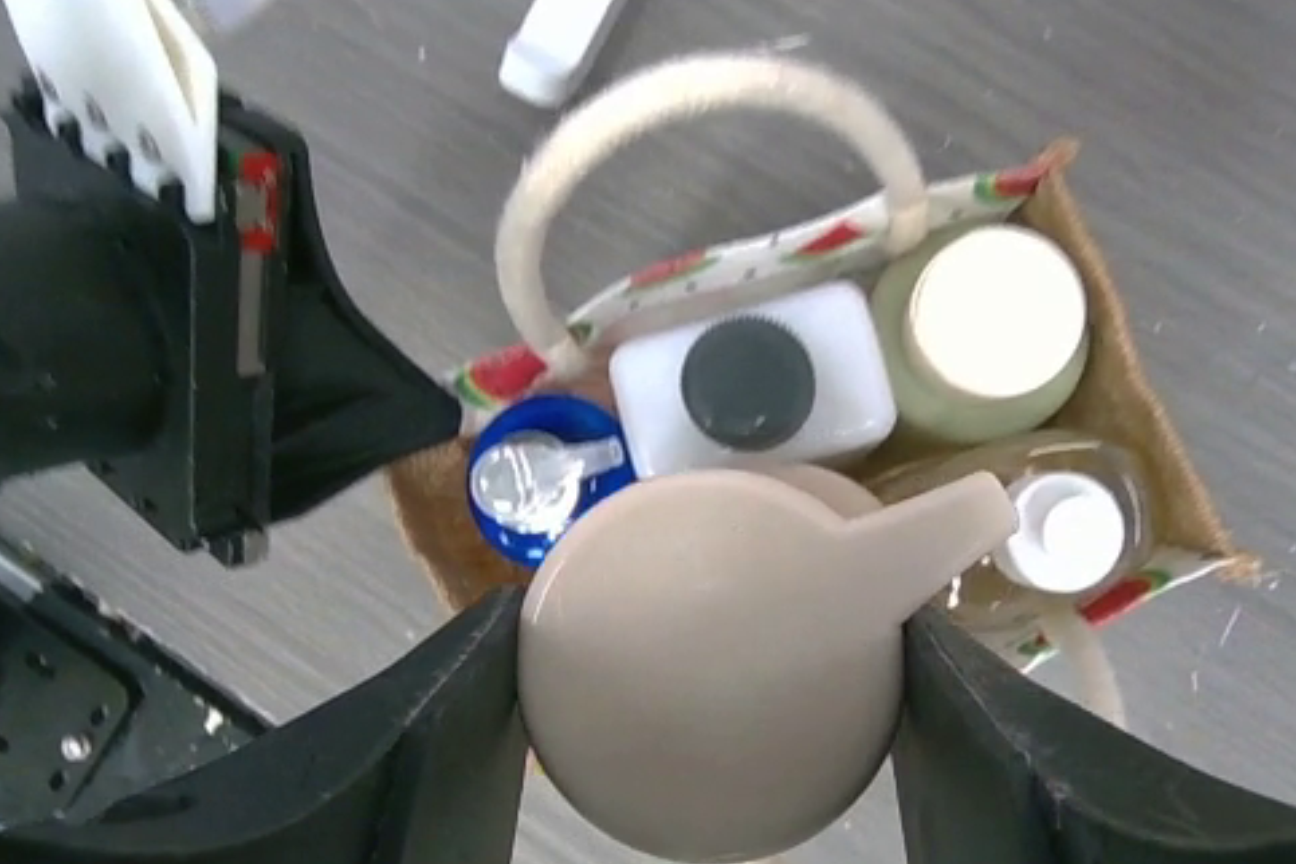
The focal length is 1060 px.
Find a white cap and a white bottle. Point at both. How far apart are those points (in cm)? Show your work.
White cap: pixel (1069, 543), depth ≈ 27.0 cm
White bottle: pixel (776, 382), depth ≈ 27.4 cm
Gap in the image plane ≈ 8.6 cm
Depth gap = 27.4 - 27.0 = 0.4 cm
Total distance = √(gap in the image plane² + depth gap²) = √(8.6² + 0.4²) = 8.6 cm
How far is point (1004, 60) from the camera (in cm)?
44.6
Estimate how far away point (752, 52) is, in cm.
45.5
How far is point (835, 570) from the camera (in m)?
0.127
